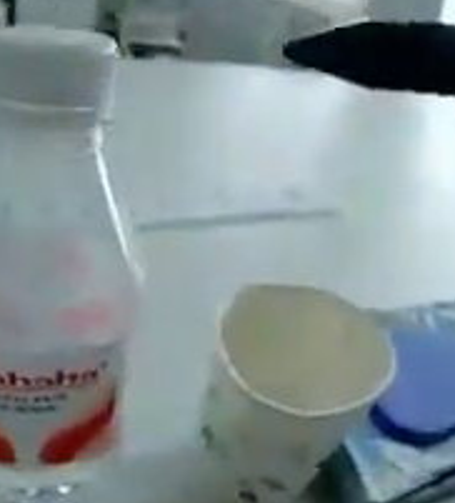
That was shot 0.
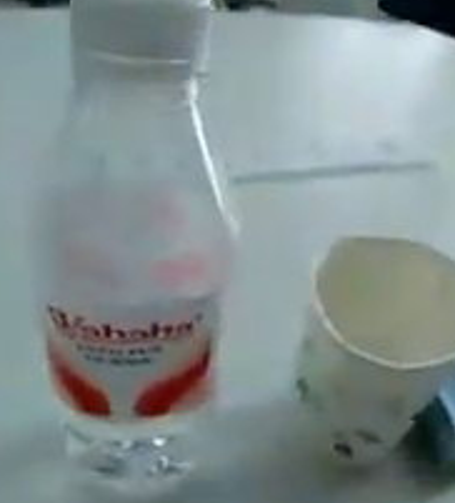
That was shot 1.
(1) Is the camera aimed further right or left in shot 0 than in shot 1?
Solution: right
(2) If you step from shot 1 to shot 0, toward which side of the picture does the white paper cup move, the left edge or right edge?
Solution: left edge
